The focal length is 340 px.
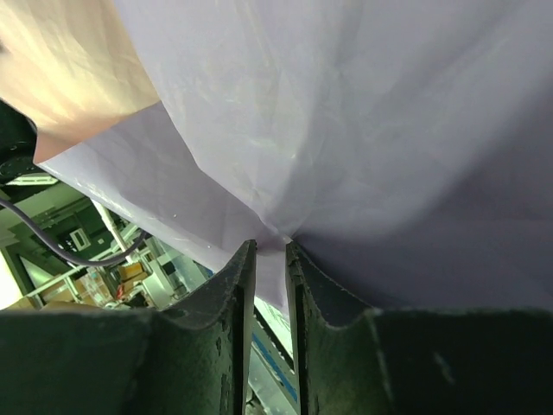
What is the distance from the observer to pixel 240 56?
0.358ft

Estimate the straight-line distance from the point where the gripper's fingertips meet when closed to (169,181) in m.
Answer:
0.06

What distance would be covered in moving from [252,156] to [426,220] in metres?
0.07

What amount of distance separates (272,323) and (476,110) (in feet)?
0.76

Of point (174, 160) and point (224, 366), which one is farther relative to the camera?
point (174, 160)

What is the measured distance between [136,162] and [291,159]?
91 millimetres

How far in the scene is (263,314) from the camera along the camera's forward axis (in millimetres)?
279

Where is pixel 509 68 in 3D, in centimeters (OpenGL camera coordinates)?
(4.4, 2.6, -6.3)

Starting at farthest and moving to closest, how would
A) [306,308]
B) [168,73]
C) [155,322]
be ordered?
[168,73] → [306,308] → [155,322]

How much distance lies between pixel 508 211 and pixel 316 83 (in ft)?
0.19

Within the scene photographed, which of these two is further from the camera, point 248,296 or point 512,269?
point 248,296

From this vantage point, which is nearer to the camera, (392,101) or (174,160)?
(392,101)

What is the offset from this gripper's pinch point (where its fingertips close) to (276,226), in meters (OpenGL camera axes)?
(0.003, 0.010, 0.003)

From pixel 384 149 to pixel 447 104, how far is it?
0.066ft

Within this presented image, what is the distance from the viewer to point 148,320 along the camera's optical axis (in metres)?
0.03

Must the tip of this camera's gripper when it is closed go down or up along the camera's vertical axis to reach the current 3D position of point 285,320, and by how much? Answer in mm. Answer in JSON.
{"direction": "down", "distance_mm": 58}

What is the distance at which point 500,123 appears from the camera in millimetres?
69

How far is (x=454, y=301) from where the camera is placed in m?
0.10

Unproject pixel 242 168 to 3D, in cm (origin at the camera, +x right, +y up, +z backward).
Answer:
(-1.3, 1.6, -13.7)

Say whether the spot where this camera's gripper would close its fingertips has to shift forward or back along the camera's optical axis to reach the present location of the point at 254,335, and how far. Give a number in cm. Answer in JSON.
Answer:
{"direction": "forward", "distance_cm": 20.9}

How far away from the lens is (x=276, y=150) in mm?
119

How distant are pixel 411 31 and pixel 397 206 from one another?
1.81 inches

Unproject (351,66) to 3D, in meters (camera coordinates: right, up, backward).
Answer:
(0.019, 0.036, -0.084)

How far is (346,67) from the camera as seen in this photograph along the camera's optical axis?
0.09 m

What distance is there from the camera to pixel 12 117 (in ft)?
1.21

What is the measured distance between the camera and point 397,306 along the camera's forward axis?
0.12m

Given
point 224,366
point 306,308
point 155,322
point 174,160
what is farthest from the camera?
point 174,160
